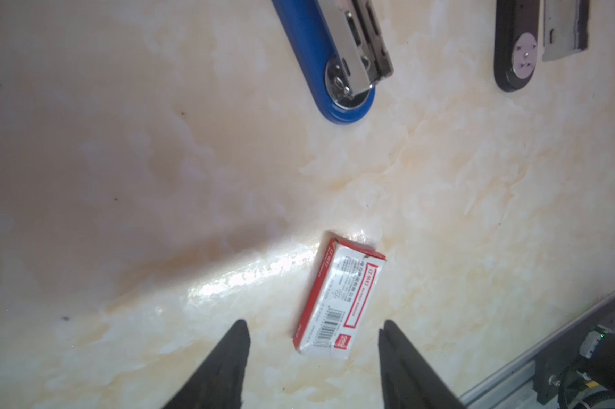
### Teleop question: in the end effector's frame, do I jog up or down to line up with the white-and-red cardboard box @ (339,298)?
down

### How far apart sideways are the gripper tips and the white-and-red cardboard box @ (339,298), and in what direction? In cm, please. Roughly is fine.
2 to the right

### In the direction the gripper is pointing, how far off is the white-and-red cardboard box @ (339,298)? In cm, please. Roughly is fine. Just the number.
4

